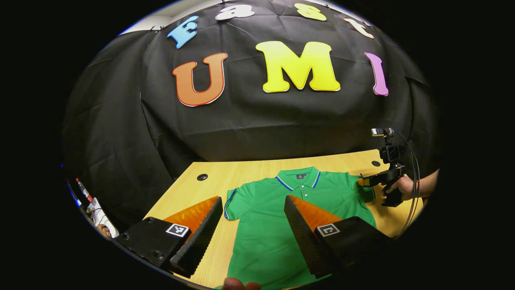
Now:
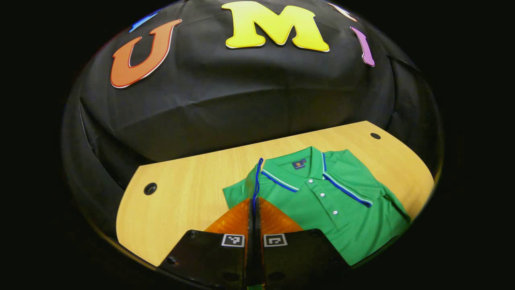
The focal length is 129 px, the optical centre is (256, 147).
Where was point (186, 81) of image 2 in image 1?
[237, 114]
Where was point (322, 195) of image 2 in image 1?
[305, 195]
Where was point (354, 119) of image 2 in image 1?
[363, 147]
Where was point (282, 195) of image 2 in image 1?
[282, 191]
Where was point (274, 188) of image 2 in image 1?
[279, 187]
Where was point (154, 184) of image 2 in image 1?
[206, 175]
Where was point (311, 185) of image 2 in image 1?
[301, 189]
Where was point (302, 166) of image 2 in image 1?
[302, 177]
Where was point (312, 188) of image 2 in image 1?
[301, 190]
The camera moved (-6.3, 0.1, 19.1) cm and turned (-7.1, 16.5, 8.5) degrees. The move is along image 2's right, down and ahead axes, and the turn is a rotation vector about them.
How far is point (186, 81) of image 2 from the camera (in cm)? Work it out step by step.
Match in image 1: (237, 114)
Lens distortion: too large to triangulate
Depth by eye ≈ 25.9 cm
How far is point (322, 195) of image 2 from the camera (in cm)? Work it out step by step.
Match in image 1: (305, 195)
Lens distortion: too large to triangulate
Depth by eye ≈ 20.5 cm
